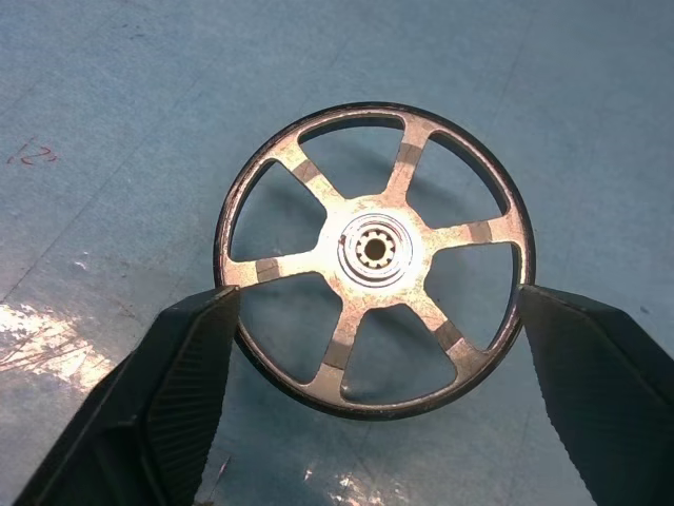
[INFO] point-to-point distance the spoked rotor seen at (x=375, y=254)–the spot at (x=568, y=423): 5 centimeters
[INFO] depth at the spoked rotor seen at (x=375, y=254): 11 centimeters
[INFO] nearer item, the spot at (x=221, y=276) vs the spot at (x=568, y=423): the spot at (x=568, y=423)
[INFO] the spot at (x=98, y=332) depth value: 12 centimeters
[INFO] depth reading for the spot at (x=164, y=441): 6 centimeters
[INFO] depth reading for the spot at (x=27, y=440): 11 centimeters
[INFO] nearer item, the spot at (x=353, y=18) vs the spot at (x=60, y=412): the spot at (x=60, y=412)
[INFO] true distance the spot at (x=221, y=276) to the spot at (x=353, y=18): 14 centimeters
